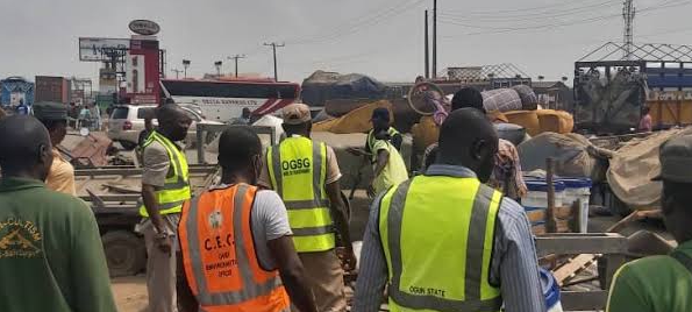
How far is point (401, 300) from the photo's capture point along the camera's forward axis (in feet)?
8.70

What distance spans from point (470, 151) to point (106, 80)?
176 feet

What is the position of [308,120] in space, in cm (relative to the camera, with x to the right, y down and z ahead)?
(-26, -25, 497)

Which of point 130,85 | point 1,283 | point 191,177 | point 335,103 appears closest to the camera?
point 1,283

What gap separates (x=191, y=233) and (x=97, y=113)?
122 feet

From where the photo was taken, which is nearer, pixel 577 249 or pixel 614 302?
pixel 614 302

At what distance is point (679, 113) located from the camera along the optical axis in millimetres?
21143

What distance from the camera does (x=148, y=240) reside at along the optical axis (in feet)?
18.7

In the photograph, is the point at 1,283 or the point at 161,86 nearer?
the point at 1,283

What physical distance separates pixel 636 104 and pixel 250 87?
1676cm

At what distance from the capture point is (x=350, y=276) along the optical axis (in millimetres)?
6285

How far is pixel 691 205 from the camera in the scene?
6.14 feet

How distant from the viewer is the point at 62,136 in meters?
4.50

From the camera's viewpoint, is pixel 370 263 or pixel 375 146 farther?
pixel 375 146

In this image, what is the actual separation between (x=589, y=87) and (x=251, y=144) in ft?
56.4

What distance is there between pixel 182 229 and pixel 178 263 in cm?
23

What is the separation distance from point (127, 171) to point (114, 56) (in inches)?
2064

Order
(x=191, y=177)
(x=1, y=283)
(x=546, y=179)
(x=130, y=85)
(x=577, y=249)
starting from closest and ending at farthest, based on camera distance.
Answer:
(x=1, y=283), (x=577, y=249), (x=546, y=179), (x=191, y=177), (x=130, y=85)

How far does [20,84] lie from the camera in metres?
48.7

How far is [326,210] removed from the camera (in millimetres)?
4796

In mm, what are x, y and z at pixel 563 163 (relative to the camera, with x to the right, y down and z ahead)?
(2813, 98, 9433)

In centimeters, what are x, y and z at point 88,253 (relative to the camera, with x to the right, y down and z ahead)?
(-87, 33, 239)

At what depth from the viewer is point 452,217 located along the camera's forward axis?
253cm
